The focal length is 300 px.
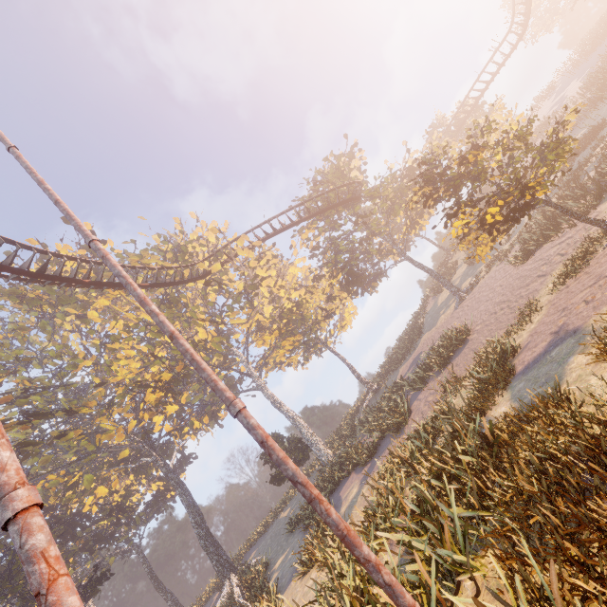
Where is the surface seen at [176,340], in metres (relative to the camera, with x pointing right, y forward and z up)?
(-1.75, 4.20, -0.52)

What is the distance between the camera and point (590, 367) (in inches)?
238

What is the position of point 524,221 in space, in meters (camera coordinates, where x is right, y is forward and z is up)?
(18.47, 25.42, 6.87)

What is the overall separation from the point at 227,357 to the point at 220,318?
29.7 feet

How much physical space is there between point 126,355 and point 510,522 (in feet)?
111

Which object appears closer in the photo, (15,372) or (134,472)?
(15,372)

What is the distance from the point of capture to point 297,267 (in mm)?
39250

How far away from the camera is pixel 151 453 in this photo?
100ft

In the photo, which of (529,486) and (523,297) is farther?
(523,297)

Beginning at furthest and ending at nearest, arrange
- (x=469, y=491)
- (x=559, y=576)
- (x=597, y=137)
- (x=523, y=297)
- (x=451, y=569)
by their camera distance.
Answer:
1. (x=597, y=137)
2. (x=523, y=297)
3. (x=469, y=491)
4. (x=451, y=569)
5. (x=559, y=576)

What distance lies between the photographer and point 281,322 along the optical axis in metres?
36.3

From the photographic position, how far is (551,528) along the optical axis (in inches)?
154

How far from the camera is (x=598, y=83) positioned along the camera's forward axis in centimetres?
2752

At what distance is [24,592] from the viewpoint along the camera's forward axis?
24.7 m

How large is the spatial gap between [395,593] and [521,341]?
11658mm

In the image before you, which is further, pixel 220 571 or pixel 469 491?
pixel 220 571

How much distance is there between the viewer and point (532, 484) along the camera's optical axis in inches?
179

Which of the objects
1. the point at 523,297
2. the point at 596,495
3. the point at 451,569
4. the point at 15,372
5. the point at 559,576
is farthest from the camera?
the point at 15,372

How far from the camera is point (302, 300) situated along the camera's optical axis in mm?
34938

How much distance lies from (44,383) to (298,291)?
2301cm

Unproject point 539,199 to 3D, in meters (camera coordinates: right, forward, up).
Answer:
(8.31, 10.70, 3.66)

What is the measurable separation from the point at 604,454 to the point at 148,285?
1012 inches

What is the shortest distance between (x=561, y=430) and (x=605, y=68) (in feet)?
129
